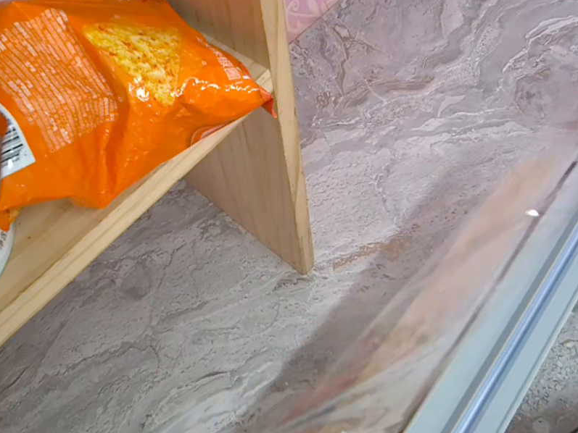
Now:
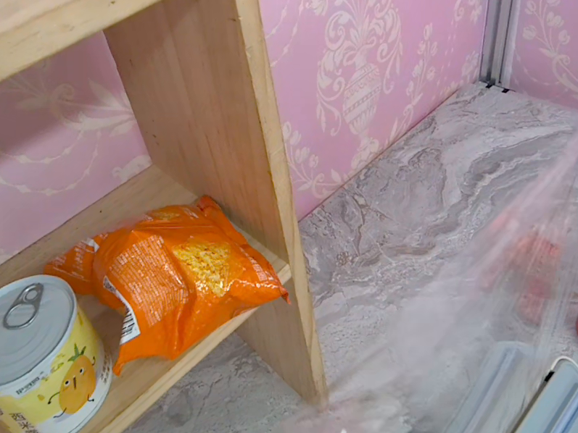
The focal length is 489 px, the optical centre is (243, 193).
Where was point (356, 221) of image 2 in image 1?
[338, 56]
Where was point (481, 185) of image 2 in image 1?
[486, 5]
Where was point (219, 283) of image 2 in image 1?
[164, 84]
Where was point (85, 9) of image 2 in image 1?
out of view
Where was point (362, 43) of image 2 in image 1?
out of view
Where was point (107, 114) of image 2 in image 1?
out of view
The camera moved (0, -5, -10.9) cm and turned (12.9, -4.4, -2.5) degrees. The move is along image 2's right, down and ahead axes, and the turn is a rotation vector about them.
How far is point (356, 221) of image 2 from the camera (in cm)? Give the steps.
In image 1: (338, 56)
Lens distortion: small, but non-square pixels can throw off triangulation
Depth by eye ≈ 67.9 cm
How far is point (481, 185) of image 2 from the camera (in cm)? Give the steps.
In image 1: (486, 5)
Lens distortion: small, but non-square pixels can throw off triangulation
Depth by eye ≈ 67.7 cm
